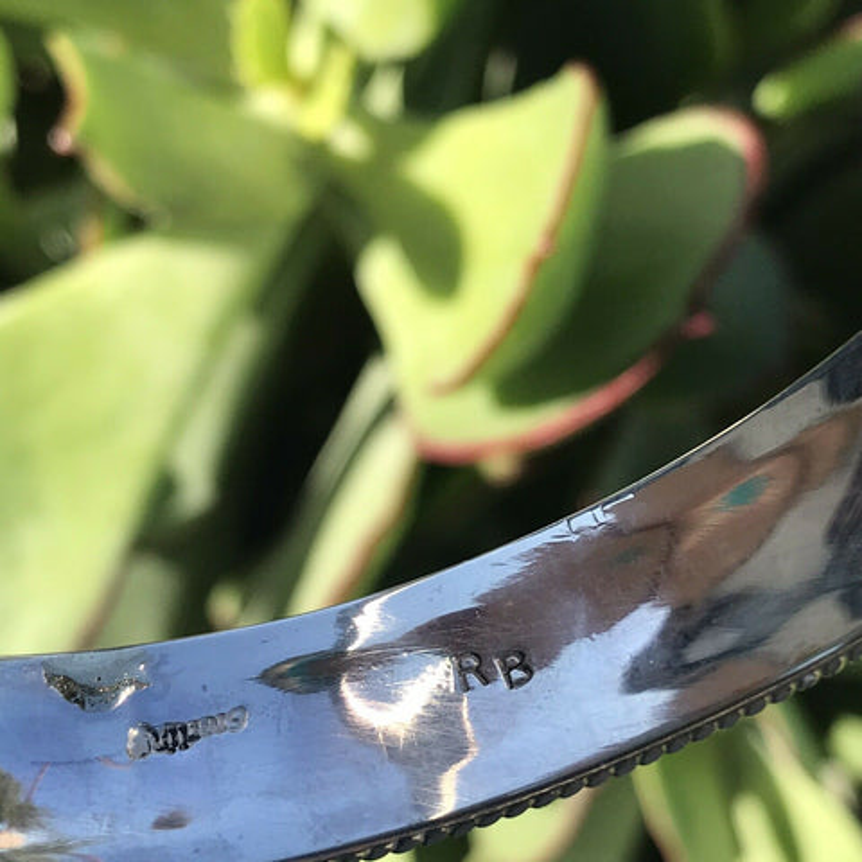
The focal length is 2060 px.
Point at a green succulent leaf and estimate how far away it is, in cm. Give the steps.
Position in the image: (615, 297)
Edge pixels: (467, 458), (747, 124)
Apparent size = sqrt((747 - 467)**2 + (458 - 124)**2) = 436 px
True size ~ 2.7 cm
Distance from the camera = focal length * true size / apparent size = 2060 * 2.7 / 436 = 12.8 cm
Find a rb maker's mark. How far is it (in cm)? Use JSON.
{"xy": [491, 670], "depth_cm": 10.5}
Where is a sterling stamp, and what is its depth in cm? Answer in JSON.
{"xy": [182, 733], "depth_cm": 10.7}
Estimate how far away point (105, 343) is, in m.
0.14
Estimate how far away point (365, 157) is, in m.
0.14
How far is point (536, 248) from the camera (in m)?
0.12
